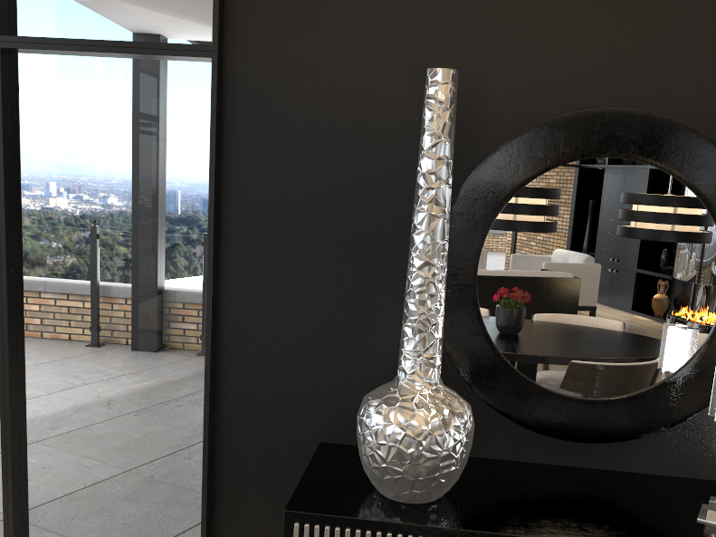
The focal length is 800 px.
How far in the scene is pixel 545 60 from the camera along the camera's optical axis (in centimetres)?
252

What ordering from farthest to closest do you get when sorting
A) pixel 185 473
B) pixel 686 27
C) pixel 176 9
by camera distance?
pixel 185 473
pixel 176 9
pixel 686 27

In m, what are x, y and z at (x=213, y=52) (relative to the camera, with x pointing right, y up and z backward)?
(-0.46, 0.67, -2.58)

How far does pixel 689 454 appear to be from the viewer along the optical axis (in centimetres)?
259

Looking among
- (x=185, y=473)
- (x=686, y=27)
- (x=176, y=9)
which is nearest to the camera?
(x=686, y=27)

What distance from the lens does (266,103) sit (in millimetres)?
2638

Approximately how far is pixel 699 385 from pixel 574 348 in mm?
411

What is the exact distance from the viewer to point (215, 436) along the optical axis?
2785 mm

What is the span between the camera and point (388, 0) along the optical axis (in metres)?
2.56

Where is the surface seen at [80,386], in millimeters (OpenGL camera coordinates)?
(-987, -418, -2815)

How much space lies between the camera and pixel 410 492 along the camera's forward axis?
7.23 ft

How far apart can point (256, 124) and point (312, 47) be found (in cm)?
30

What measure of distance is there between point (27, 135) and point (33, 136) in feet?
0.07

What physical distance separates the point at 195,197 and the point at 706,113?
5.36 feet

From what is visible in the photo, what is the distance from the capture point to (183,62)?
2.65 metres

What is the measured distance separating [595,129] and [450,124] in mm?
575

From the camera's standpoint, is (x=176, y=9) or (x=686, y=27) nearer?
(x=686, y=27)

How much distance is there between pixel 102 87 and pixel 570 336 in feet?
5.69

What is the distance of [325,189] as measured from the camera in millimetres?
2646

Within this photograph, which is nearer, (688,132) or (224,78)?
(688,132)

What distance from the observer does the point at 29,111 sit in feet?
8.94

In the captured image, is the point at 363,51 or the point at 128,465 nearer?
the point at 363,51

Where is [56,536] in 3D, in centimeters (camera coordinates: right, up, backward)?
(-112, -99, -289)
